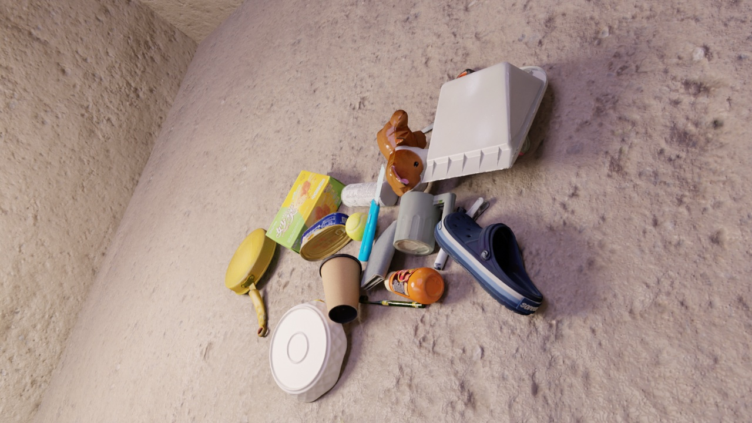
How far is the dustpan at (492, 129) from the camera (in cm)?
103.3
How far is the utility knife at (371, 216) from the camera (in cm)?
114.7
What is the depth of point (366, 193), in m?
1.219
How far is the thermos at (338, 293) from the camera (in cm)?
112.0
